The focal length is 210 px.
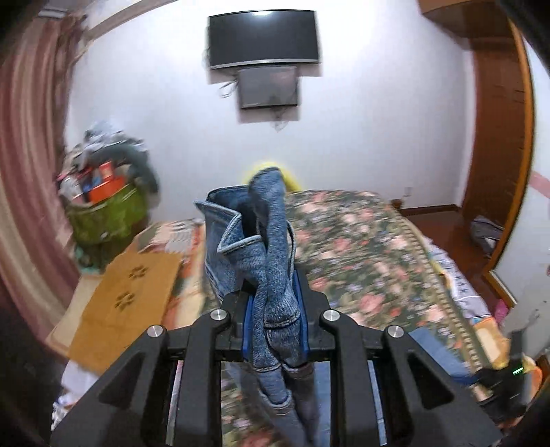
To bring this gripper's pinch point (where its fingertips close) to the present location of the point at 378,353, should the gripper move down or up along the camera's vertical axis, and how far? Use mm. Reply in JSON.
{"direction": "down", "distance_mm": 17}

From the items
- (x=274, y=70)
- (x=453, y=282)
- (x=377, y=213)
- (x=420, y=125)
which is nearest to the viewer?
(x=453, y=282)

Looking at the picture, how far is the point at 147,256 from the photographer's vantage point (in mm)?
717

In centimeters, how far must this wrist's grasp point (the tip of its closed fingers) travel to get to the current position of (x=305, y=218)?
65.9

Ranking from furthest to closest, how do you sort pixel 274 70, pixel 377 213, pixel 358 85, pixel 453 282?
pixel 358 85, pixel 274 70, pixel 377 213, pixel 453 282

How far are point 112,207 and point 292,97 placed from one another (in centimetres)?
135.0

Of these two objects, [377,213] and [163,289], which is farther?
[377,213]

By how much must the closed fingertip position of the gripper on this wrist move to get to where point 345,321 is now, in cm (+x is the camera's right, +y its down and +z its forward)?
(2.8, 0.4, -5.7)

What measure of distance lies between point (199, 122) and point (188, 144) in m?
0.179

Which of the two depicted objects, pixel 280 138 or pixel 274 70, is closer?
pixel 274 70

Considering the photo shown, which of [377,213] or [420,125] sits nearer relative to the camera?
[377,213]

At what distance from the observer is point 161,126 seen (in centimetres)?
124.8

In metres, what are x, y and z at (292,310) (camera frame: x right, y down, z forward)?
(0.007, 0.037, 0.084)

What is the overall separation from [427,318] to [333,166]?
132.3cm

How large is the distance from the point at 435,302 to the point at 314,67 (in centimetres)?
147.6

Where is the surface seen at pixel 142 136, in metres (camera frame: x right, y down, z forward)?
(-1.000, -0.642, 1.254)

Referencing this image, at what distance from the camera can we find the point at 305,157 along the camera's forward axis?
1.481 m

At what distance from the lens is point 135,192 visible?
4.321 feet

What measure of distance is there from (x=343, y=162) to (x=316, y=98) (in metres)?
0.531

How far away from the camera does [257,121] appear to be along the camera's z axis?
132.3cm

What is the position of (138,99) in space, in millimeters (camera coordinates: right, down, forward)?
(-1009, -897, 1110)

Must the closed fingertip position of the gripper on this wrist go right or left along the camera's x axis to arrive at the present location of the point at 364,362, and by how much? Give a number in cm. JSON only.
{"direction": "right", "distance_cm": 3.0}

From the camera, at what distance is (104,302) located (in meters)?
0.492

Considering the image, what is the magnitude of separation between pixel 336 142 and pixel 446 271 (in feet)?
3.943

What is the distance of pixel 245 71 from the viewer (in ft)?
3.544

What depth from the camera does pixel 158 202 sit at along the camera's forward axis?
1532 millimetres

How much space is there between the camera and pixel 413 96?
4.084ft
